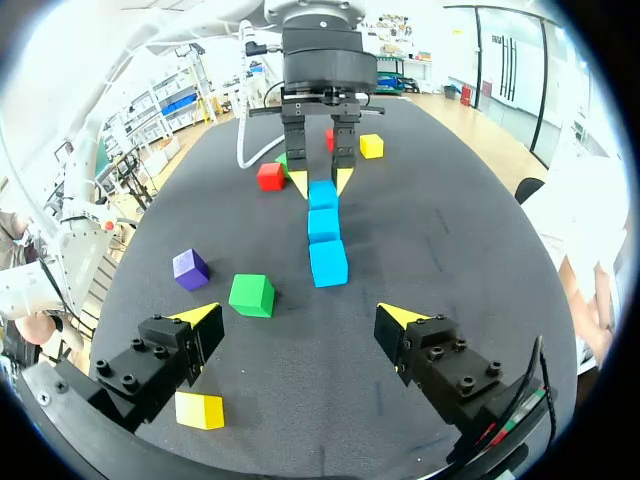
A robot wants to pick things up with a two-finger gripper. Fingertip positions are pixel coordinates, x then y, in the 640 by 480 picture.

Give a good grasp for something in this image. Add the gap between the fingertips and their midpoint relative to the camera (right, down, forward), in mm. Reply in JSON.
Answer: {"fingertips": [[173, 290], [218, 262]], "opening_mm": 67, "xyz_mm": [-125, 50, 211]}

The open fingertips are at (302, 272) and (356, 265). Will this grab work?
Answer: Yes

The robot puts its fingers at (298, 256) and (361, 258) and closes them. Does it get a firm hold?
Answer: Yes

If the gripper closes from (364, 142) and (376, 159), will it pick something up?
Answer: Yes

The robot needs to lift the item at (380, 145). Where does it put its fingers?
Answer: [[356, 152], [385, 149]]

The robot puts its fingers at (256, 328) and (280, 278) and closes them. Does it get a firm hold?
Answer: Yes

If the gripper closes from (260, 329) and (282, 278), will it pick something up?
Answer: Yes

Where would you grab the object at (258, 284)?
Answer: [[252, 267], [261, 339]]

